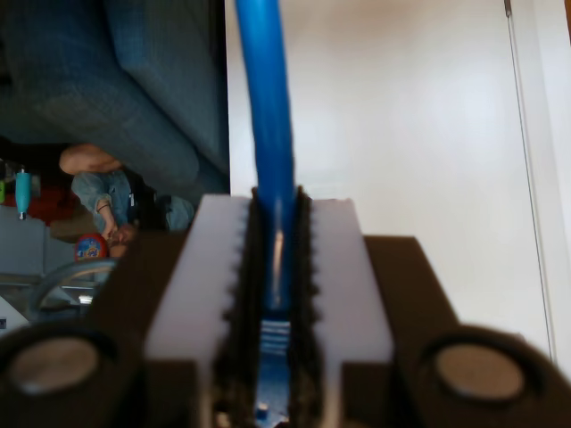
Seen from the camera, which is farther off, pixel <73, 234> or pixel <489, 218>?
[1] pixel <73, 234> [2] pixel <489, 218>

1

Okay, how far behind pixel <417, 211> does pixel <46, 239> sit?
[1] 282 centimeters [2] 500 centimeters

1

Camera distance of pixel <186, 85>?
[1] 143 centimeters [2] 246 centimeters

1

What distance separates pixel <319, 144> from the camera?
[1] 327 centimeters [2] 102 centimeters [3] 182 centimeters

3

